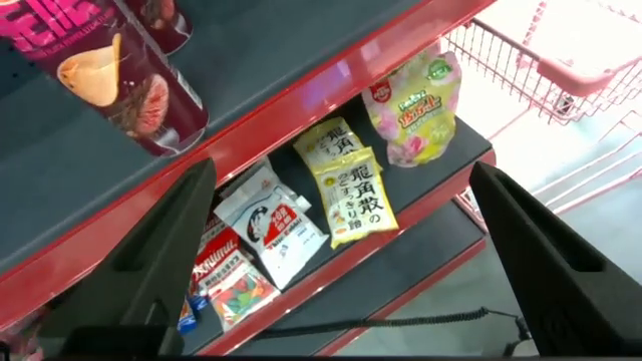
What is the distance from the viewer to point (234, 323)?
61.7 cm

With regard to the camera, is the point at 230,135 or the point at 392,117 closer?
the point at 230,135

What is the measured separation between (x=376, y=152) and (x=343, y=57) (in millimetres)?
447

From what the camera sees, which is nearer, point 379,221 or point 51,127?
point 51,127

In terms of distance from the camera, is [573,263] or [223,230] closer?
[573,263]

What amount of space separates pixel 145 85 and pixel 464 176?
60.6 centimetres

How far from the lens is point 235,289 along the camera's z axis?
63.0cm

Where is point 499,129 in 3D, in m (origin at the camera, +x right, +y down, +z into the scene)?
(0.641, -0.210, 1.183)

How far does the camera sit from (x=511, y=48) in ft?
1.808

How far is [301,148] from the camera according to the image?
29.75 inches

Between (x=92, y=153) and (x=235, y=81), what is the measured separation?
0.152 m

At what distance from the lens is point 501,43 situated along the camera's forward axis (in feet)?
1.870

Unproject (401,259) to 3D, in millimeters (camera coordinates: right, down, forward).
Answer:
(242, 214, 991)

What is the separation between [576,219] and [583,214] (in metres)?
0.027

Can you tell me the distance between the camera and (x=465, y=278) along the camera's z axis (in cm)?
100.0

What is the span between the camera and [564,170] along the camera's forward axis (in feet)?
3.555

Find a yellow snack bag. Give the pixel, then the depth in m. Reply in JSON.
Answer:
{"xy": [356, 196], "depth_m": 0.651}

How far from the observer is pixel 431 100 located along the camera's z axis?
1.881 feet
